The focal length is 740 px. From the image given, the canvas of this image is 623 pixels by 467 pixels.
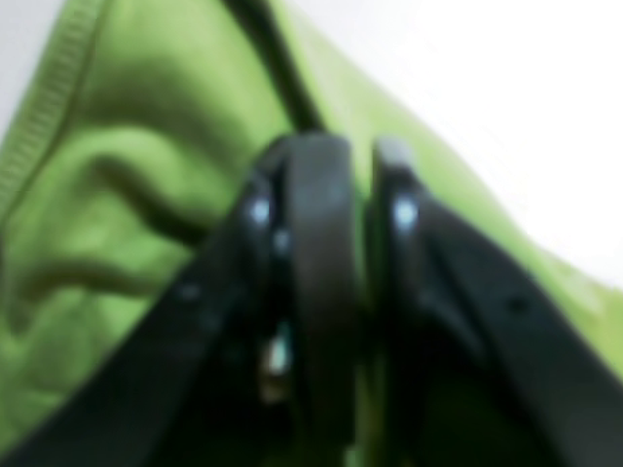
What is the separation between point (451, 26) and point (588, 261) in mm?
64

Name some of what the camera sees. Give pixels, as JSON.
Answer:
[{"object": "T-shirt", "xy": [128, 166]}]

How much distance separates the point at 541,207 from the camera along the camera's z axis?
152 millimetres

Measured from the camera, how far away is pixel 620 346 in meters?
0.14

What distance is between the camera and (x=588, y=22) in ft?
0.54

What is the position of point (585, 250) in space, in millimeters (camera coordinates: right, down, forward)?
(56, 4, 147)

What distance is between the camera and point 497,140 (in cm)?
15.9

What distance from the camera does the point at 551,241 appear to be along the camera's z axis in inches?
5.88

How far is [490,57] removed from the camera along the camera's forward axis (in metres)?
0.17

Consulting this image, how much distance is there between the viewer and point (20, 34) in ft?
0.65

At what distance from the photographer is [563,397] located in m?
0.07

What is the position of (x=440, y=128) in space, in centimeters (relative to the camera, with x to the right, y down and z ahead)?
(2.9, -2.3, 16.3)
